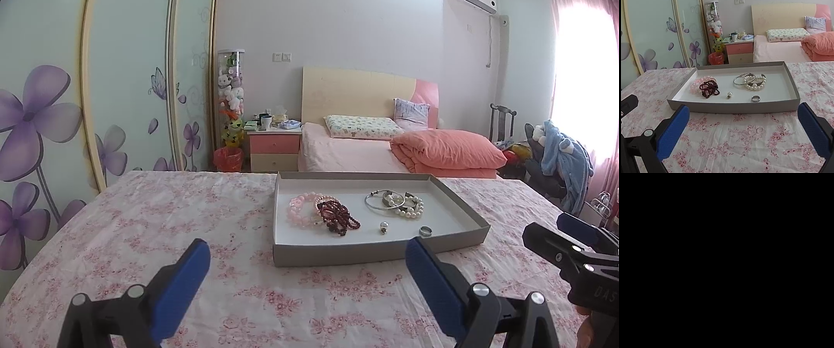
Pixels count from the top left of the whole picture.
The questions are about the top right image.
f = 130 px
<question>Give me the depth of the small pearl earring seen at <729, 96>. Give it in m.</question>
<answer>About 0.349 m from the camera.</answer>
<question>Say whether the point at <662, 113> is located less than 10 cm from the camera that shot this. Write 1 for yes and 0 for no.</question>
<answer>0</answer>
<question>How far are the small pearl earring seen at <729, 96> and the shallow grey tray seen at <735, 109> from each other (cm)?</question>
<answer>Roughly 7.2 cm.</answer>
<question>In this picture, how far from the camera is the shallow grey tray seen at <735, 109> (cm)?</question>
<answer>That's 28.3 cm.</answer>
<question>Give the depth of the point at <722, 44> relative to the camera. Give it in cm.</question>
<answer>Somewhere near 213.3 cm.</answer>
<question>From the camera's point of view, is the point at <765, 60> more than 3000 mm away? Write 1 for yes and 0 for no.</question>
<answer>0</answer>
